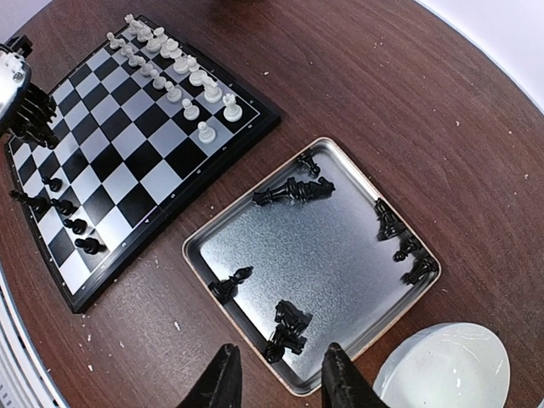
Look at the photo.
Operator: hand lined up w/ the wooden-rimmed silvery metal tray at (316, 255) to within 30 millimeters? (Y/N)
Robot: N.
Operator: Which way, and how far, should the hand shift sideways to be centered on the board at (131, 161) in millimeters? No need to be exact.
Robot: 144 millimeters to the left.
Operator: Calculate the tool-frame translation, excluding approach, that aligns the gripper with the white ceramic bowl at (452, 365). [millimeters] No need to be exact.
Robot: 150 millimeters to the right and 118 millimeters down.
